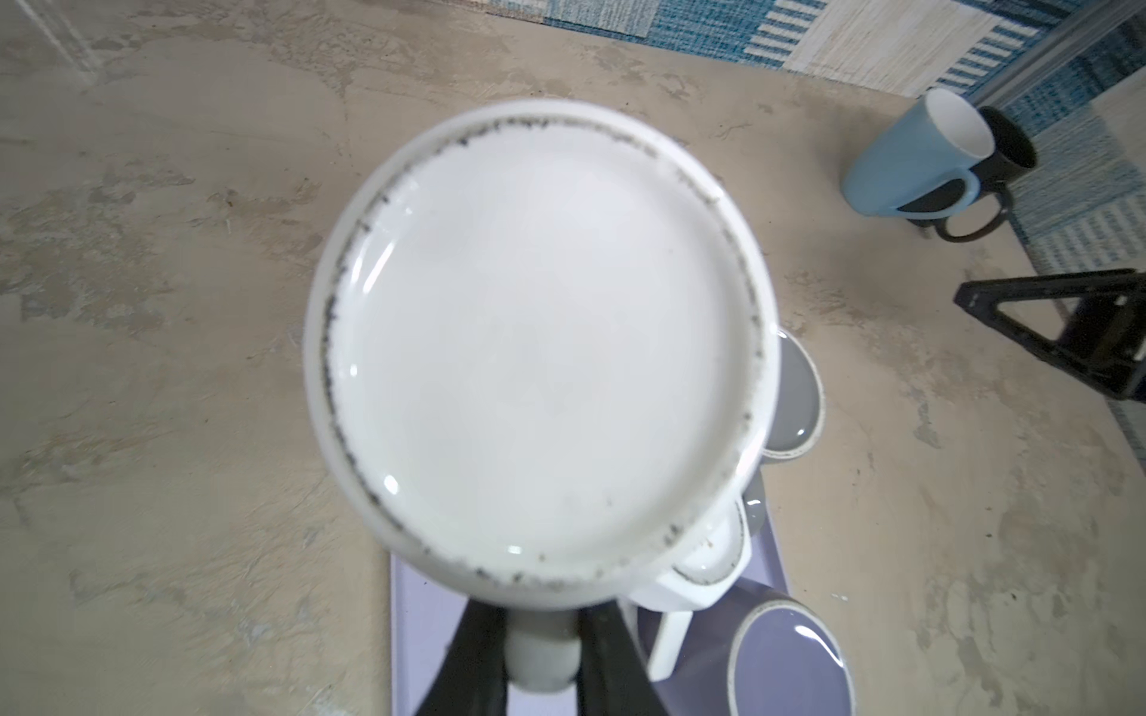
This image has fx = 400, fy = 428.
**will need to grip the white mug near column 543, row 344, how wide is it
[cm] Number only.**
7.4

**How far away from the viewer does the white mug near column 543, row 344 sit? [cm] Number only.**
6.5

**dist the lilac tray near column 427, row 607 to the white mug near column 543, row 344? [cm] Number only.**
23.9

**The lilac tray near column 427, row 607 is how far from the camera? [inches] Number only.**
9.4

